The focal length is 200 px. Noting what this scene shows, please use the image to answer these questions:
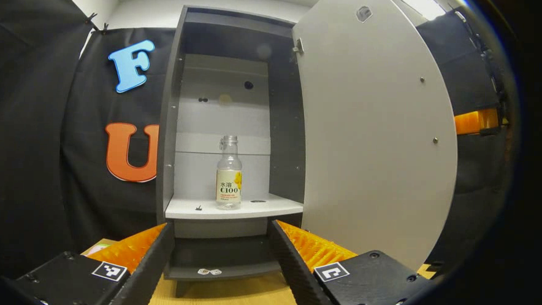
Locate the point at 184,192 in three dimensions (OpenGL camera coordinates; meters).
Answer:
(-0.275, -0.153, -0.581)

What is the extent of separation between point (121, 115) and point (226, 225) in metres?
0.687

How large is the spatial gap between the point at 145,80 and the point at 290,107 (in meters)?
0.682

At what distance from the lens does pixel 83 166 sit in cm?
56.0

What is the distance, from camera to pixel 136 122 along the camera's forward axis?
68.5 centimetres

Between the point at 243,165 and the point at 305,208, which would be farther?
the point at 243,165

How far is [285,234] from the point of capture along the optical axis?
0.438 feet

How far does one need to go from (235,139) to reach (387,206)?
33.7 cm

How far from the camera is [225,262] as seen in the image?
0.484 metres

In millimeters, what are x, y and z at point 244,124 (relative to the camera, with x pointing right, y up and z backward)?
(-91, 110, -665)

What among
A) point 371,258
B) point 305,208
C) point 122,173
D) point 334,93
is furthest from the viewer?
point 122,173

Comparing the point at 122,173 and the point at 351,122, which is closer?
the point at 351,122

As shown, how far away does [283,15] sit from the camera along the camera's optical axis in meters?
1.185

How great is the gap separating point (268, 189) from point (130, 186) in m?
0.576

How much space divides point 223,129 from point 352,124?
17.22 inches

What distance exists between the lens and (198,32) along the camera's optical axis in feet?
1.412

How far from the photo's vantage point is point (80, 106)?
0.544 m

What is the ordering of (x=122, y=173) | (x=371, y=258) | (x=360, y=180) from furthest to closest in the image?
(x=122, y=173) → (x=360, y=180) → (x=371, y=258)

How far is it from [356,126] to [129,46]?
107.0 centimetres

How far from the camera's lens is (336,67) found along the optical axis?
0.343m

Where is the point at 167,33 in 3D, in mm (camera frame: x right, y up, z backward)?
(-513, 722, -752)

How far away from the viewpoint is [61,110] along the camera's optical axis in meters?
0.455

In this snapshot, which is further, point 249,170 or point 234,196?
point 249,170
